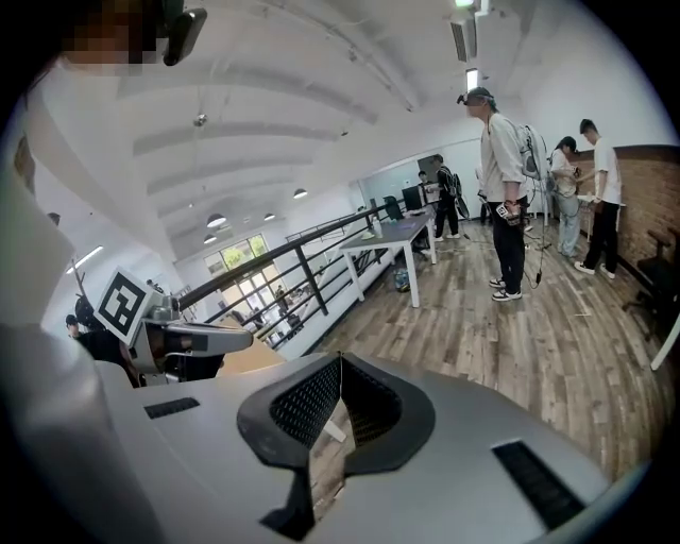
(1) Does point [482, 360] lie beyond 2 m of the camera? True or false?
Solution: false
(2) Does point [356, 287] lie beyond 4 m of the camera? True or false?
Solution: false
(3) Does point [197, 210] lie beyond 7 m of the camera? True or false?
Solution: false
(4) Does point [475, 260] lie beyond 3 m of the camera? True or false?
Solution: false
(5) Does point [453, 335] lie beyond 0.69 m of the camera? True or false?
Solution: true
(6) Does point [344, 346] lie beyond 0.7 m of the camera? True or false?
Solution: true
